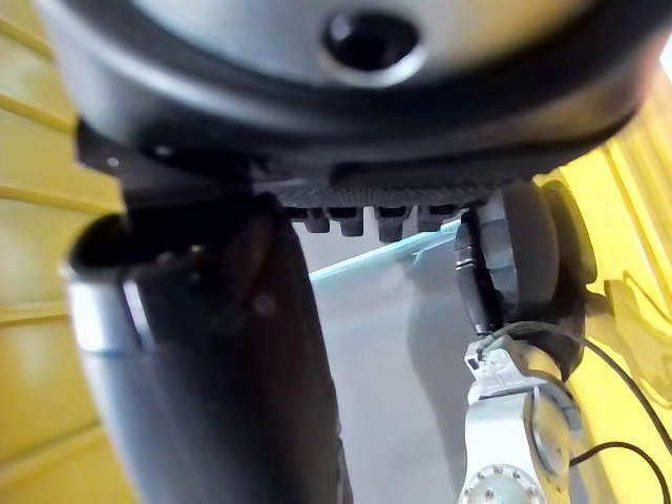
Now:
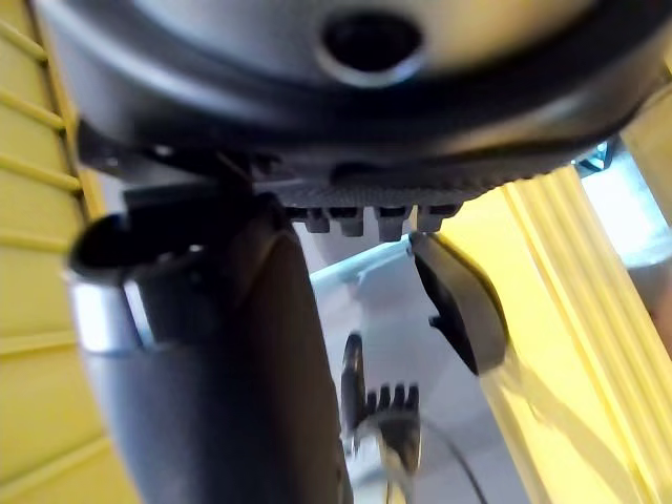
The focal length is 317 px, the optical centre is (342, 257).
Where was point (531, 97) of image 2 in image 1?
on the gripper
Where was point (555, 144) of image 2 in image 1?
on the gripper
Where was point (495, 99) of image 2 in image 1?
on the gripper
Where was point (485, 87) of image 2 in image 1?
on the gripper
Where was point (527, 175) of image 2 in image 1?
on the gripper
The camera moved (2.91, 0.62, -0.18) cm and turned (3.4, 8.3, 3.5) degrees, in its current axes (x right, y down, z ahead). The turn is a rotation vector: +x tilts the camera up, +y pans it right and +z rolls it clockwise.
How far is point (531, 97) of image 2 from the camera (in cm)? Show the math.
Match in image 1: it moves with the camera, so can't triangulate
Depth ≈ 5.4 cm
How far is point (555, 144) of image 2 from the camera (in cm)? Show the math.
Match in image 1: it moves with the camera, so can't triangulate
Depth ≈ 6.2 cm
